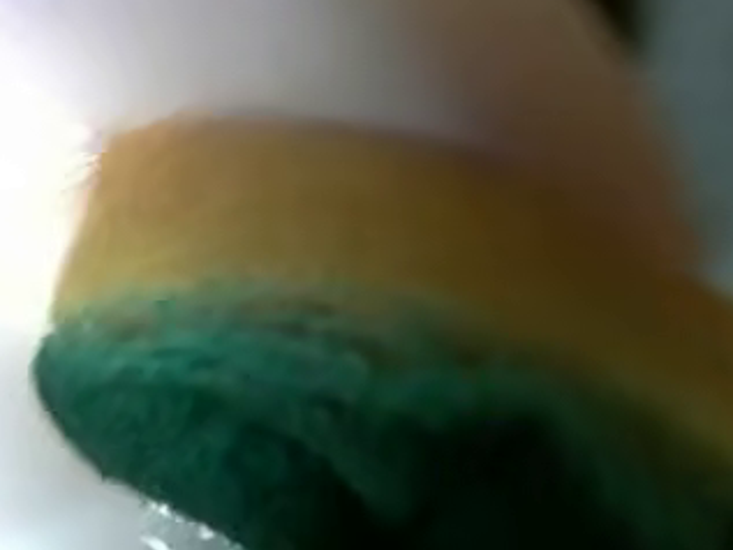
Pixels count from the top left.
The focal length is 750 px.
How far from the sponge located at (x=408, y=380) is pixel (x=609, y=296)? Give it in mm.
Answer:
Roughly 31 mm.
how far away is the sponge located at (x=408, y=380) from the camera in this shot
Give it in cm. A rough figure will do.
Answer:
Roughly 9 cm.
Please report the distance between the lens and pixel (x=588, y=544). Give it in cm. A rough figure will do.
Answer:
Roughly 9 cm.
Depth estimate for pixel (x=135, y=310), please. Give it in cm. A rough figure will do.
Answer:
Roughly 8 cm.
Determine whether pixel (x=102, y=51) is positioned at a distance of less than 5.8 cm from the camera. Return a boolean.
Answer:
False
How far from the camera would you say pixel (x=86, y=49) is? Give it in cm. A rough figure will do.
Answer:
Roughly 7 cm.
